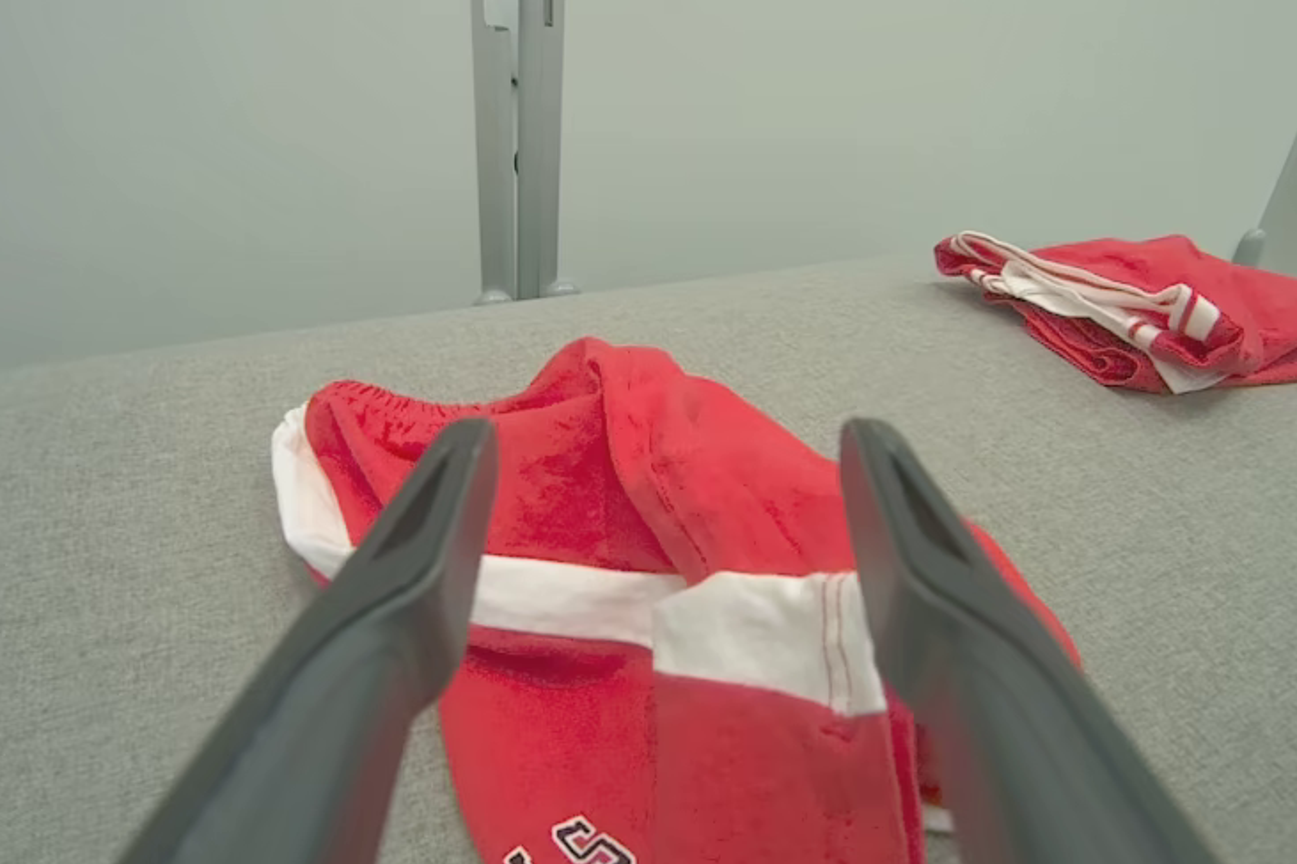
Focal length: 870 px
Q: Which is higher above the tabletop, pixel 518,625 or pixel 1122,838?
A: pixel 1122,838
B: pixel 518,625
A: A
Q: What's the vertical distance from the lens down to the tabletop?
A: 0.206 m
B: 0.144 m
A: A
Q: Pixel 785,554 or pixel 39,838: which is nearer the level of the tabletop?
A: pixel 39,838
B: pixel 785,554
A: A
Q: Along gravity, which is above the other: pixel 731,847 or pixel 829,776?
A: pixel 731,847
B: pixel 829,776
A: B
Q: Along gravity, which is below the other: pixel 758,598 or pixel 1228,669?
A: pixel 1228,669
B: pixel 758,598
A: A
